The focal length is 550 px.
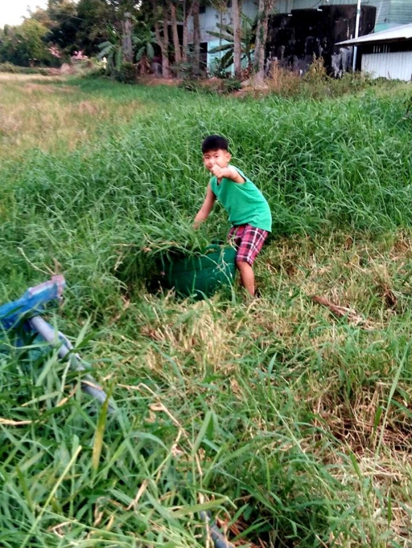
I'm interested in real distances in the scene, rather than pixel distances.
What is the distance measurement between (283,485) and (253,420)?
0.37 metres

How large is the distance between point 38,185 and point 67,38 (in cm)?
3725

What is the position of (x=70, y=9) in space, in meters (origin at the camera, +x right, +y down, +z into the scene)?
(-8.86, -17.31, 35.94)

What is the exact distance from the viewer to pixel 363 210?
14.8 feet

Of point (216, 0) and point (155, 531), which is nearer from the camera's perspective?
point (155, 531)

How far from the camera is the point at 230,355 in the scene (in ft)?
8.77

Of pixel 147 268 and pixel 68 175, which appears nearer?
pixel 147 268

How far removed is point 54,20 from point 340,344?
40444 mm

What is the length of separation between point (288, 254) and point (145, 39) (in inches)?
910

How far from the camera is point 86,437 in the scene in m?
1.84

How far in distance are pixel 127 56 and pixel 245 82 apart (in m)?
10.5

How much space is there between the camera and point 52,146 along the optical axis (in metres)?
6.60

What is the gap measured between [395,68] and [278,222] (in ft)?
41.0

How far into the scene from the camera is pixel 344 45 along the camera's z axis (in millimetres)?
16797

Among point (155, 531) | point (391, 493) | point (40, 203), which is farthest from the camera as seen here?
point (40, 203)

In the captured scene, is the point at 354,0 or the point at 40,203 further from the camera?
the point at 354,0

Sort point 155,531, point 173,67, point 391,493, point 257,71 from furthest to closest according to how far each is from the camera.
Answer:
point 173,67
point 257,71
point 391,493
point 155,531

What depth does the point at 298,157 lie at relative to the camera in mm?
5074

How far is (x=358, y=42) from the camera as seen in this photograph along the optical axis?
50.1 ft

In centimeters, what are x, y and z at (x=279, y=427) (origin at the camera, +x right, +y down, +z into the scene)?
(29, 61, 218)

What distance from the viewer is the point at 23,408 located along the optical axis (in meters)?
1.93

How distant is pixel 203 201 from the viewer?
4.41 metres

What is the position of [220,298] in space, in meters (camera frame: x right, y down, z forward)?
(0.09, 0.15, 3.40)
